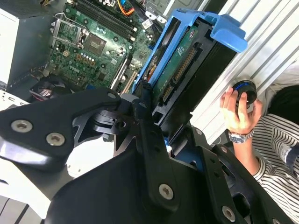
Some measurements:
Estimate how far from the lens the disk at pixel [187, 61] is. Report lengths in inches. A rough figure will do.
roughly 4 in
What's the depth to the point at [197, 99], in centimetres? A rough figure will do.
roughly 12 cm
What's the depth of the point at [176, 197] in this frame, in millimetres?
roughly 64 mm
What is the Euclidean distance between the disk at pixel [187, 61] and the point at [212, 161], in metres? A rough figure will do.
roughly 0.06 m
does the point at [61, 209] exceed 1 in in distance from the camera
yes
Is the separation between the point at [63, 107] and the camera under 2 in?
no
